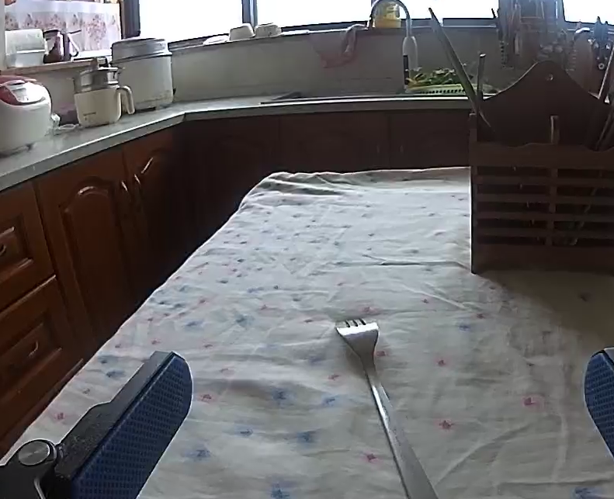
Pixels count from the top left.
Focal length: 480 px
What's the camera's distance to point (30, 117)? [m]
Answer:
1.113 m
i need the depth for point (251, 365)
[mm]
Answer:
315 mm
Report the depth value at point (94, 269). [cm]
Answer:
118.9 cm
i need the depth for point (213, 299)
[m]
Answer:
0.406 m
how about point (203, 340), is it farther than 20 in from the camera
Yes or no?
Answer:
No
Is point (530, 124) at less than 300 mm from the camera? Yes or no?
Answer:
No
